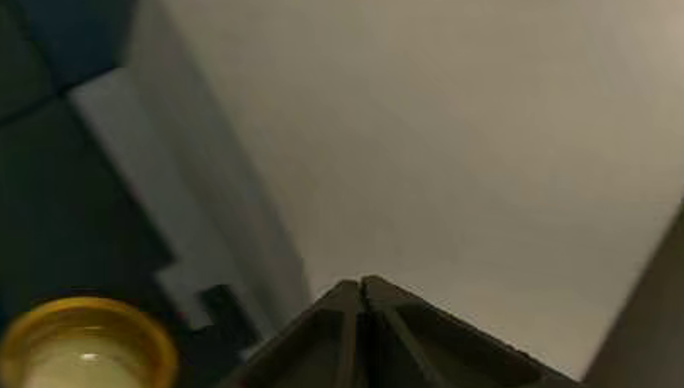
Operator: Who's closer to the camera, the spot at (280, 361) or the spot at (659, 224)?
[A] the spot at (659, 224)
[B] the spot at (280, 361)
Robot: B
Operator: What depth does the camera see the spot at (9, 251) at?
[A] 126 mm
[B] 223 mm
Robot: A
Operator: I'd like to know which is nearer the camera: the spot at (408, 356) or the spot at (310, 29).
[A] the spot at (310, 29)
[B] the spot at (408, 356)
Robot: B
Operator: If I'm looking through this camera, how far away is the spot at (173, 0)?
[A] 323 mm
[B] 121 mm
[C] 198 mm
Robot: C
